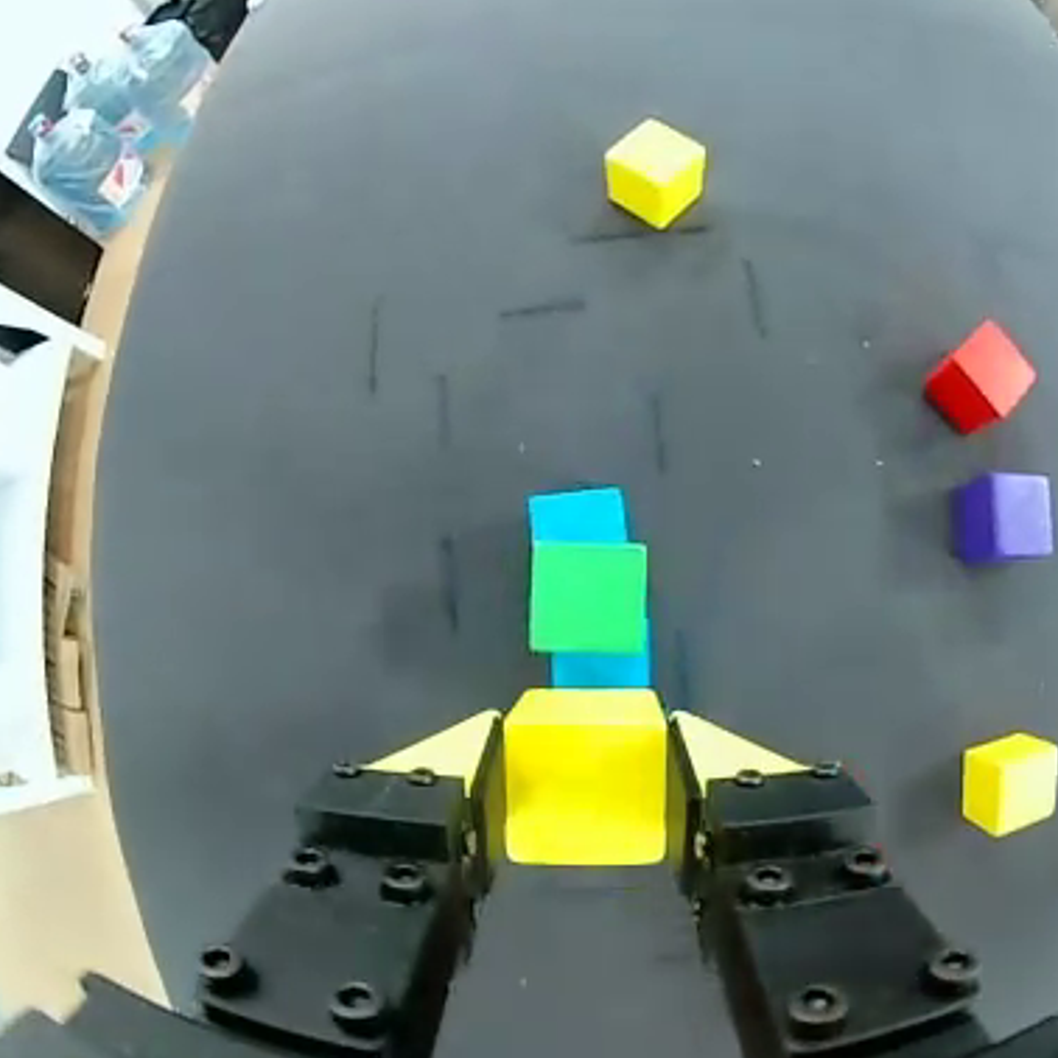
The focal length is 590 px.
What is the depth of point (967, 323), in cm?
21.7
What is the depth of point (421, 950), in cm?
4.7
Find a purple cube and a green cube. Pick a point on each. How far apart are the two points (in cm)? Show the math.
Purple cube: pixel (1000, 510), depth: about 17.4 cm
Green cube: pixel (586, 583), depth: about 15.5 cm
Gap in the image plane: about 15.0 cm
Depth gap = 17.4 - 15.5 = 1.9 cm
Distance = sqrt(gap in the image plane^2 + depth gap^2) = sqrt(15.0^2 + 1.9^2) = 15.1 cm
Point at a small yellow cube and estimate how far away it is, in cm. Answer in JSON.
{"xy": [586, 751], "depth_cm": 10.1}
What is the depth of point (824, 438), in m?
0.215
